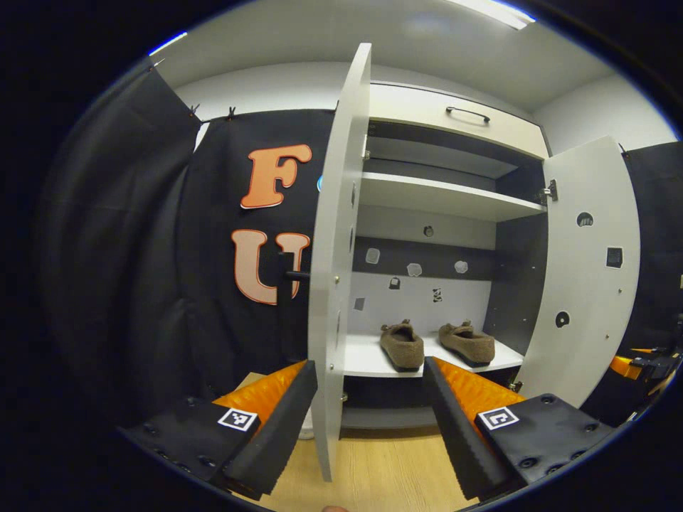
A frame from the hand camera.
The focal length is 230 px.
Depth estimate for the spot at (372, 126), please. 482 mm
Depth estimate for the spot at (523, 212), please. 506 mm
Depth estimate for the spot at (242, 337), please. 854 mm
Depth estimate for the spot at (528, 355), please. 401 mm
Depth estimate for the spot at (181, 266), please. 802 mm
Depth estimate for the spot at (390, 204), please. 684 mm
